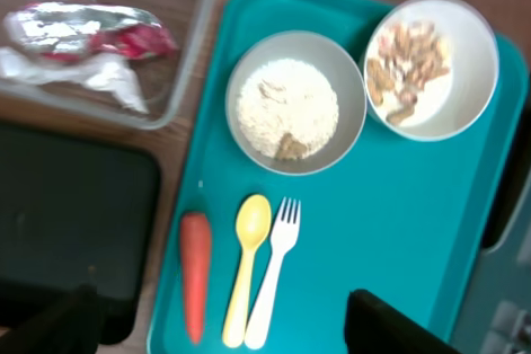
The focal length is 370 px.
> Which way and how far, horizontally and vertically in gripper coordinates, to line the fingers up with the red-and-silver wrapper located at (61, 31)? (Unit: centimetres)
Left 13.1 centimetres, up 4.6 centimetres.
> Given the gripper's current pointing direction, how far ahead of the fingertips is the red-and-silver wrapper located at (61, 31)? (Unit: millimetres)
242 millimetres.
